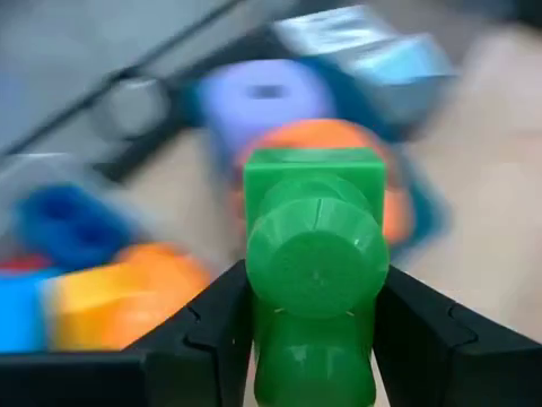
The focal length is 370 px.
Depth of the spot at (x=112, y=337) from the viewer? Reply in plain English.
From the lens, the spot at (x=112, y=337) is about 17.3 centimeters away.

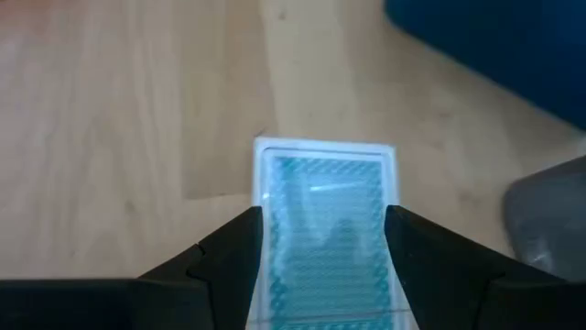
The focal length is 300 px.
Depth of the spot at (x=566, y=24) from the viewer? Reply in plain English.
From the lens, the spot at (x=566, y=24) is about 13.8 centimeters away.

